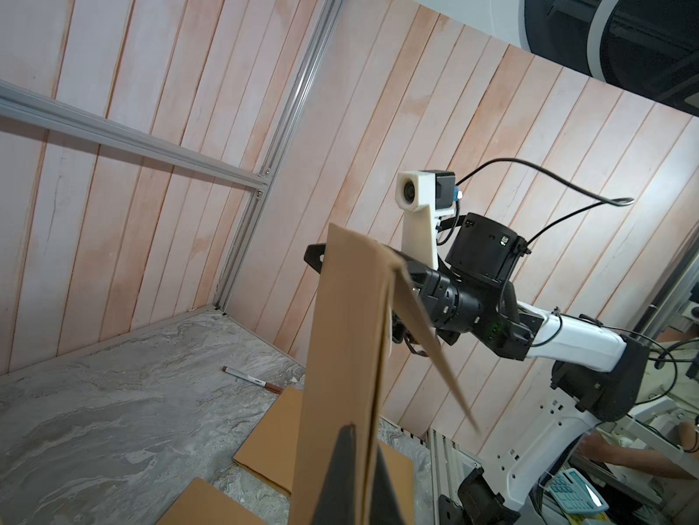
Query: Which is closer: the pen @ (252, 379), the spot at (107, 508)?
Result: spot at (107, 508)
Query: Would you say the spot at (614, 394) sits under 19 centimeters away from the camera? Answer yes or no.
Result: no
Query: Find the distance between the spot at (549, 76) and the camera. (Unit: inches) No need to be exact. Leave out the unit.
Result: 28
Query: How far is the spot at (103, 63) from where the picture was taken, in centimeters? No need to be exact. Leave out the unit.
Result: 43
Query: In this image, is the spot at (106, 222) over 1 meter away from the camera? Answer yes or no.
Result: no
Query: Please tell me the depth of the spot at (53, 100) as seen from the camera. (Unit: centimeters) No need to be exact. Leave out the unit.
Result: 39
